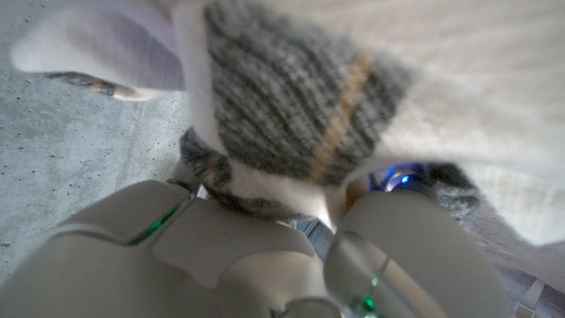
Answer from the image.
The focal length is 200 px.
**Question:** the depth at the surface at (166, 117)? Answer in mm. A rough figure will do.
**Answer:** Approximately 487 mm

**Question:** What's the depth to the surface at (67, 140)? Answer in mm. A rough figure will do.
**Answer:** Approximately 325 mm

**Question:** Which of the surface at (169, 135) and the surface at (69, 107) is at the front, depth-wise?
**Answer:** The surface at (69, 107)

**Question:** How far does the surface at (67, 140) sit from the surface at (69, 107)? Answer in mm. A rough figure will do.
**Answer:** Approximately 52 mm

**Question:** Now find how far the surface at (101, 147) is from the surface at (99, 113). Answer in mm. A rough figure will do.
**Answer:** Approximately 60 mm

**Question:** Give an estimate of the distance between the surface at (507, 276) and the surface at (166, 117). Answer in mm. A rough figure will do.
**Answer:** Approximately 747 mm

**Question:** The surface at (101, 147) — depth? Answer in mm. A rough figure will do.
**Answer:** Approximately 372 mm

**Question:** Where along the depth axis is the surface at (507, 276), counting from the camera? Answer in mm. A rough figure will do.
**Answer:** Approximately 339 mm

